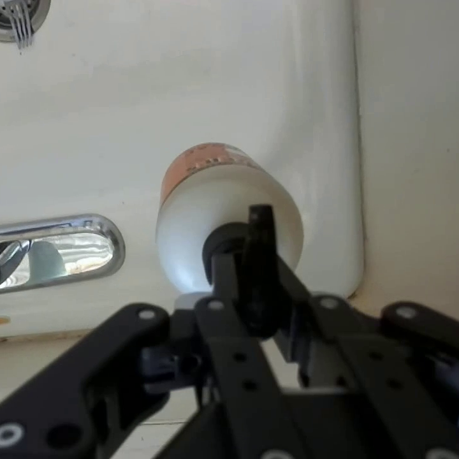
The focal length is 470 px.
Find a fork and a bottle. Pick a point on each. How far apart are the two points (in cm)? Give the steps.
Fork: pixel (22, 34), depth ≈ 53.1 cm
Bottle: pixel (215, 180), depth ≈ 19.5 cm
Gap in the image plane ≈ 27.3 cm
Depth gap = 53.1 - 19.5 = 33.6 cm
Distance = √(gap in the image plane² + depth gap²) = √(27.3² + 33.6²) = 43.3 cm
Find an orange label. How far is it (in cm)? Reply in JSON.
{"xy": [209, 155], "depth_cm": 22.7}
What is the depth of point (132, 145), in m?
0.545
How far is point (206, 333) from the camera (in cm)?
11.2
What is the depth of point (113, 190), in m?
0.564
